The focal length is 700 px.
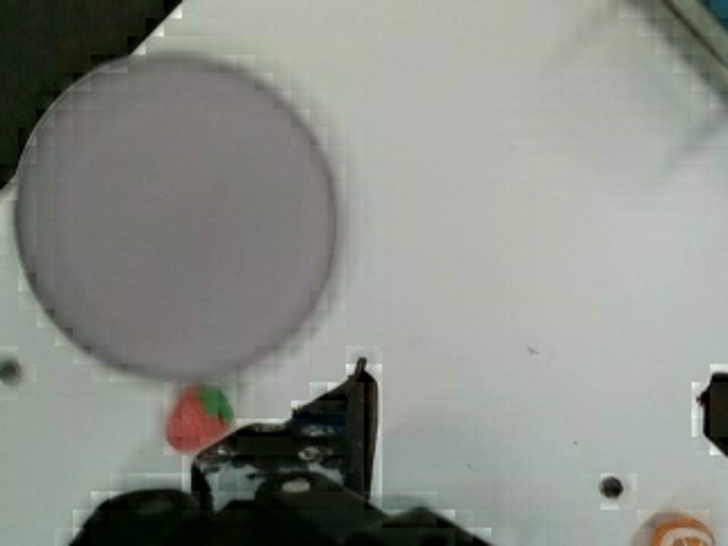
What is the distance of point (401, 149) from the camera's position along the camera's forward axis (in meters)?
0.547

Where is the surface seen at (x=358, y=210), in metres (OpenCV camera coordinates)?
(-0.004, -0.049, 0.553)

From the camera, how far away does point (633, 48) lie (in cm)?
53.5

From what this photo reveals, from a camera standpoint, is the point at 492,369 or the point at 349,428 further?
the point at 492,369

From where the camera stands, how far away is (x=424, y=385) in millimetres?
551

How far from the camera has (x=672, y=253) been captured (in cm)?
53.6

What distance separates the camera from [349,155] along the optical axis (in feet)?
1.808

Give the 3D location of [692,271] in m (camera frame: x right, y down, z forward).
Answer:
(0.256, -0.001, 0.536)

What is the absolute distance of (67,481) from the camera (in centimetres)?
56.5

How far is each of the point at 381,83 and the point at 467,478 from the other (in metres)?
0.317

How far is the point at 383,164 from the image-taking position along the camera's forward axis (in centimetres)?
54.9

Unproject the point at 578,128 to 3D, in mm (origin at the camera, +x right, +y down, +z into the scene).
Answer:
(168, -113, 540)

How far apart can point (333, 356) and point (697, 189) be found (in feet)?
1.025

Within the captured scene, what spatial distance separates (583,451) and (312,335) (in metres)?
0.231

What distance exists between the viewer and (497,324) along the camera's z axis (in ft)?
1.796

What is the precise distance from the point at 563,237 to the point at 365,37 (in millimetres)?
220

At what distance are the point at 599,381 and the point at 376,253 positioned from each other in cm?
20.1

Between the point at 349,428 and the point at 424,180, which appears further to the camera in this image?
the point at 424,180

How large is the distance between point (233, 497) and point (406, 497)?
1.540ft

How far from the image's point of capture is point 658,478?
0.542 meters

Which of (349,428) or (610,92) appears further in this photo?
(610,92)
